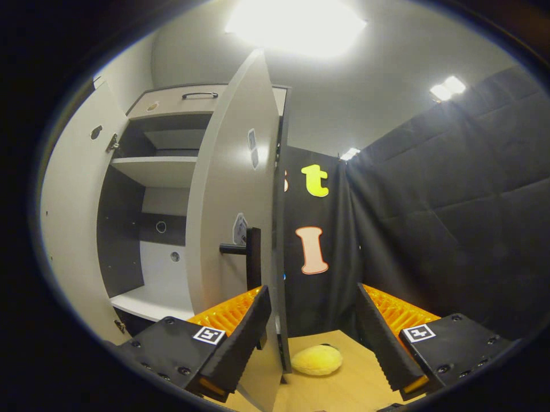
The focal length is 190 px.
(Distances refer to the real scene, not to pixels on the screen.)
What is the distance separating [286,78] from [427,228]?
1.667 m

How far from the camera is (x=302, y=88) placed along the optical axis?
1319 mm

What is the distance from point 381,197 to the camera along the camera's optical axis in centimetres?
87.5

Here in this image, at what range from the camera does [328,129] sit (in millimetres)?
1416

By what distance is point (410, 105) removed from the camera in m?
1.142

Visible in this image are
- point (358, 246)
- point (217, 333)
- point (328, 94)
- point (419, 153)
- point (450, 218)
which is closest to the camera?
point (217, 333)

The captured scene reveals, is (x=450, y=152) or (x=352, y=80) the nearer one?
(x=450, y=152)

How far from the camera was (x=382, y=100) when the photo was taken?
1.230 m

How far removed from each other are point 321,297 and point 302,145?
122.7cm

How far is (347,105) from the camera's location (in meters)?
1.343

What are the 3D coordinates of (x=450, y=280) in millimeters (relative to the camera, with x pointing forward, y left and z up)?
(408, -670, -340)

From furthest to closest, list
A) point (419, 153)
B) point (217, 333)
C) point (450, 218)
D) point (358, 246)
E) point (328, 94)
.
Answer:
point (328, 94)
point (358, 246)
point (419, 153)
point (450, 218)
point (217, 333)

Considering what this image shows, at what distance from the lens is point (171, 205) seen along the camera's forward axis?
0.576m

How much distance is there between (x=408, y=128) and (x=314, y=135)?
2.611 ft

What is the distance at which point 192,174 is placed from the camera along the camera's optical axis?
466mm

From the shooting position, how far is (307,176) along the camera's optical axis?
1.103 m

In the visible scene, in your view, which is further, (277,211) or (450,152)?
(450,152)

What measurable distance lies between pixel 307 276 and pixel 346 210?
0.519 meters

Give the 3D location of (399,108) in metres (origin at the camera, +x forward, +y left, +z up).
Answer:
(1.213, -1.126, 1.101)

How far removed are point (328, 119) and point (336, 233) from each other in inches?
44.96

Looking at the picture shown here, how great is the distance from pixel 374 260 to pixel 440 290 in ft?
1.401

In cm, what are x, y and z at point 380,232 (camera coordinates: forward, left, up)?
(85.9, -56.2, -16.5)

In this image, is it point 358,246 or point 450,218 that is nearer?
point 450,218
